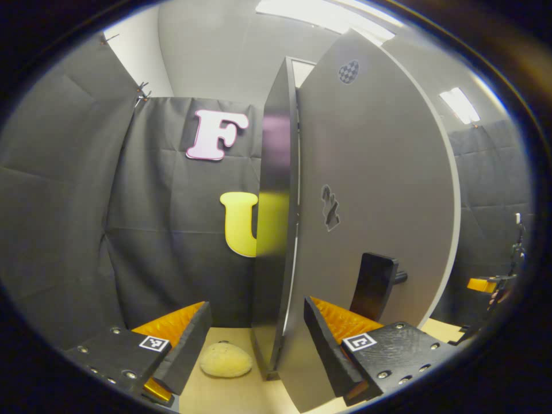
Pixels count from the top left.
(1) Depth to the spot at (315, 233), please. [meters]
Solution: The depth is 0.267 meters.
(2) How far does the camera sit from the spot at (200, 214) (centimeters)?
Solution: The spot at (200, 214) sits about 74.1 centimeters away.
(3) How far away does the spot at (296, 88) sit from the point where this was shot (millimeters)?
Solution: 342 millimeters or so.
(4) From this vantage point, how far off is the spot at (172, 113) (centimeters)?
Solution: It's roughly 73.6 centimeters from the lens.
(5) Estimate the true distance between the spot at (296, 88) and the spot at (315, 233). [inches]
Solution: The distance is about 14.3 inches.
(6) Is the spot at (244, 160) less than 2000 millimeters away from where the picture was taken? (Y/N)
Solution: Y
